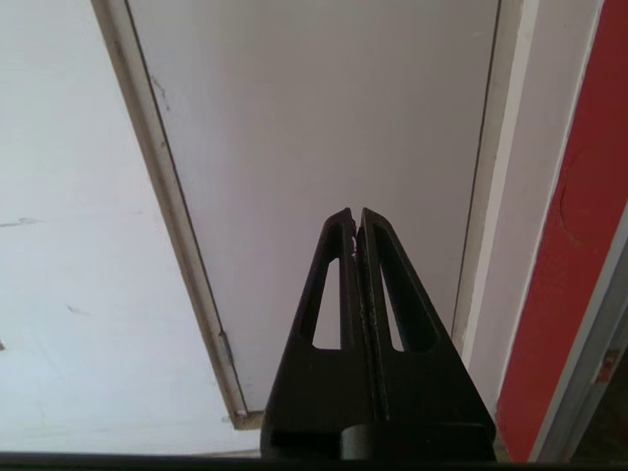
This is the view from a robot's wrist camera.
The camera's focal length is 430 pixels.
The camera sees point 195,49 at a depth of 24.0 inches.
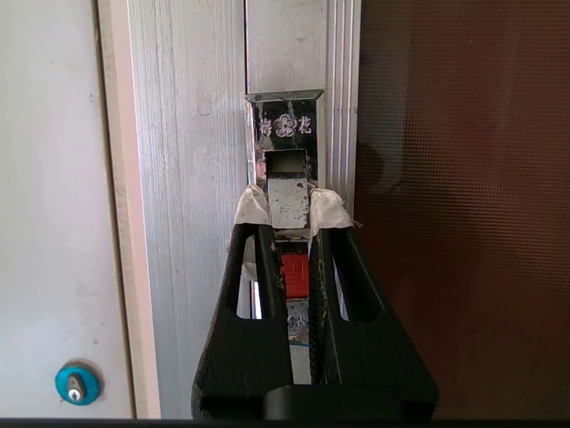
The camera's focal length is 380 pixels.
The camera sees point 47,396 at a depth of 14.9 inches.
